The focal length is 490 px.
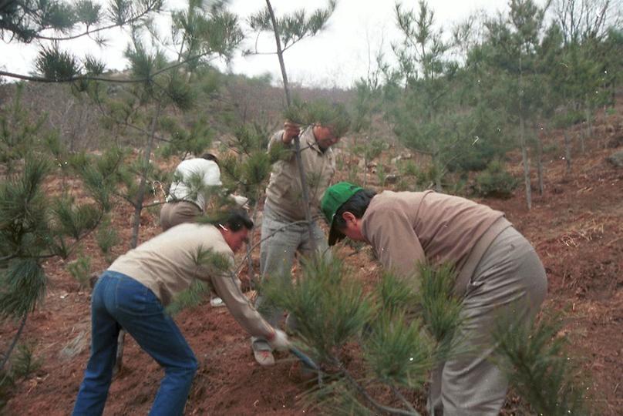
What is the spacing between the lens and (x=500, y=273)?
1850 mm

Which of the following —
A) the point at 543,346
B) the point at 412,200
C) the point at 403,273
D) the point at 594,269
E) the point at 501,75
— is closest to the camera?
the point at 543,346

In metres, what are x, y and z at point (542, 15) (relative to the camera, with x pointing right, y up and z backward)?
(3.73, 3.11, -7.94)

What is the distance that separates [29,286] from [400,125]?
23.4ft

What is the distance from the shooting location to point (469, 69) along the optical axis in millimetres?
9070

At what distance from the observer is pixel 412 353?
2.97 ft

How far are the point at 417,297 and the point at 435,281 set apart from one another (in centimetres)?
5

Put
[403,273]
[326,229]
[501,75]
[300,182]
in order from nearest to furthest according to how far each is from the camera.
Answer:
[403,273] < [300,182] < [326,229] < [501,75]

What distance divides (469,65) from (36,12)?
7981mm

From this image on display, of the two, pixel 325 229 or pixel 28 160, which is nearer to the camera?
pixel 28 160

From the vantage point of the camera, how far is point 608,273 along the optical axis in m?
4.10

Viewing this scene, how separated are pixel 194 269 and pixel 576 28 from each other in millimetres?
16016

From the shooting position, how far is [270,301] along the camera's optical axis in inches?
48.9

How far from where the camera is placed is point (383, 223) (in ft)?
5.81

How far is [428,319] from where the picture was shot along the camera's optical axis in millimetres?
1080

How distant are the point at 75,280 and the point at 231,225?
4209mm

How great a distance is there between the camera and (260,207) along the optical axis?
7859mm

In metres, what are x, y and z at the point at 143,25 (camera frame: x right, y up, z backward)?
(-0.94, 1.02, -2.75)

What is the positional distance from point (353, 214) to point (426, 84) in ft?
20.3

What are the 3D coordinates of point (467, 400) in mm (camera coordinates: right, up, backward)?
(612, -757, -1927)

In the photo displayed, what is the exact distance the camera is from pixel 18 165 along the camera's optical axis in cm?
371

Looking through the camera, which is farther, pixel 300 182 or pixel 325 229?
pixel 325 229

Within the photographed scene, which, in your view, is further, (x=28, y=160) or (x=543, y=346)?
(x=28, y=160)
